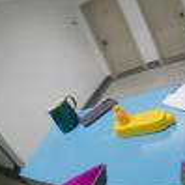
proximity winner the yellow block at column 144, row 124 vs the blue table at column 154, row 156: blue table
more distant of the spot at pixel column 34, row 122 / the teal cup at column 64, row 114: spot at pixel column 34, row 122
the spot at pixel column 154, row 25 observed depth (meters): 3.27
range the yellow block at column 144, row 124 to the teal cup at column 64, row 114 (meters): 0.35
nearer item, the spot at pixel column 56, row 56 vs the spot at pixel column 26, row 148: spot at pixel column 26, row 148
